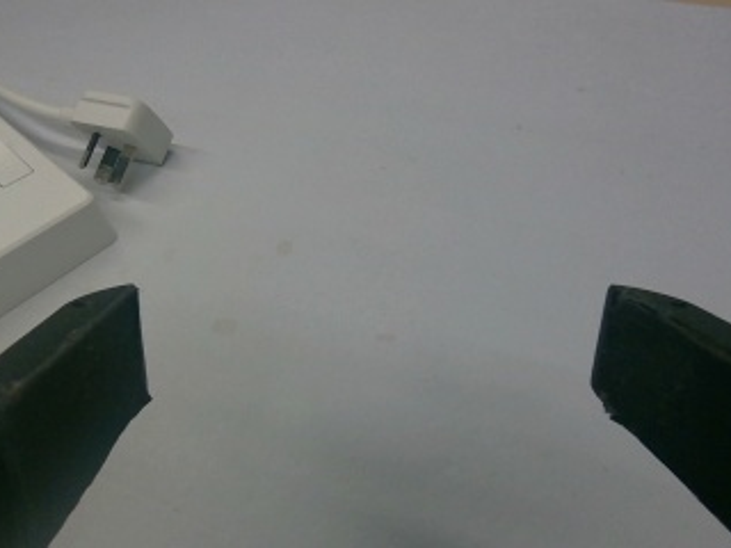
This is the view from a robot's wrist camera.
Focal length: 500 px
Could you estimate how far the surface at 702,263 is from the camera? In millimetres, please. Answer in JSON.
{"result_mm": 204}

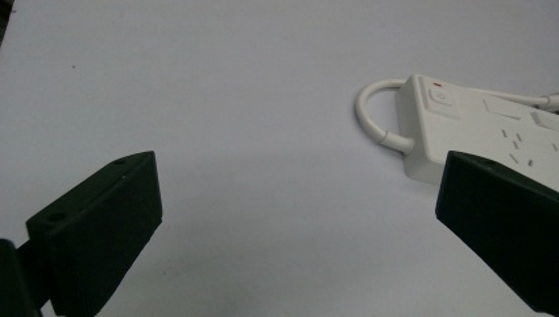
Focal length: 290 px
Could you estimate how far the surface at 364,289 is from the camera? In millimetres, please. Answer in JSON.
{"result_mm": 155}

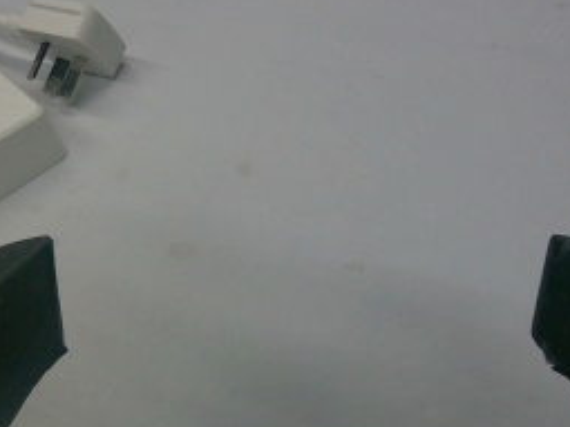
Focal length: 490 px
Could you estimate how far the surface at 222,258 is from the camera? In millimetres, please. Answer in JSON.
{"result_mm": 167}

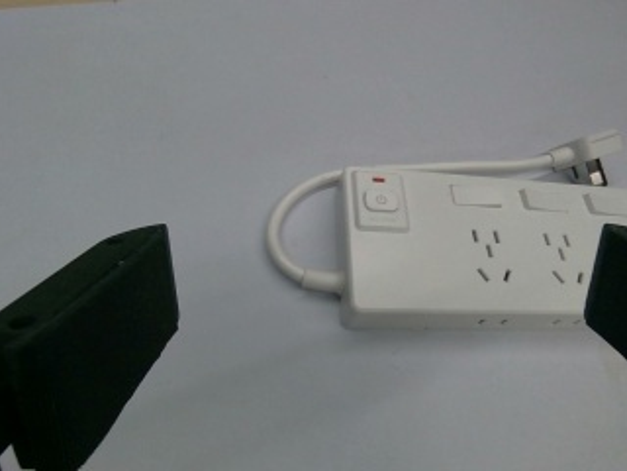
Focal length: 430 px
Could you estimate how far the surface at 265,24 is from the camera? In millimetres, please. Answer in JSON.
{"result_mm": 331}

